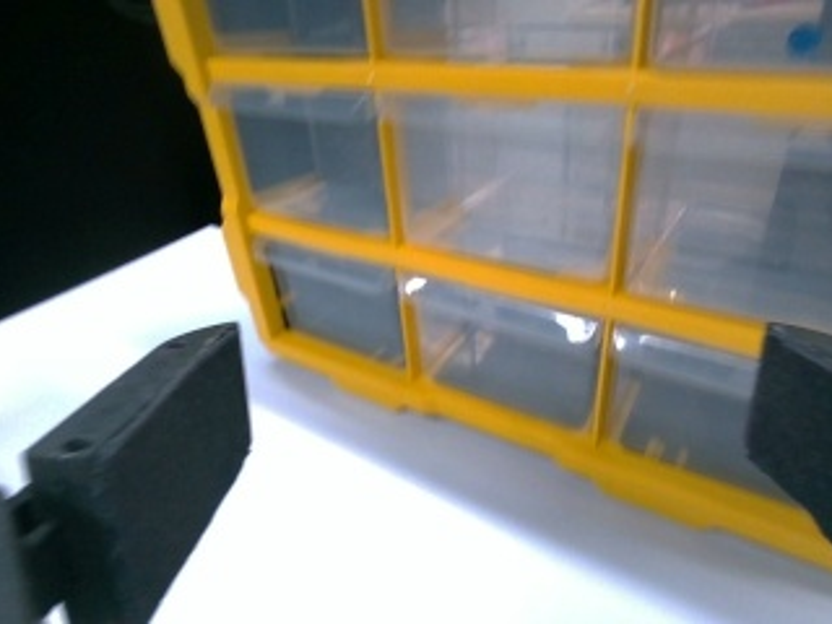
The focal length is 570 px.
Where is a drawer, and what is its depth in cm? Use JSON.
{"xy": [510, 162], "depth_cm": 25.2}
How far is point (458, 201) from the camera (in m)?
0.28
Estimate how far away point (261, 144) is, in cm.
33.6
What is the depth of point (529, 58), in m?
0.23
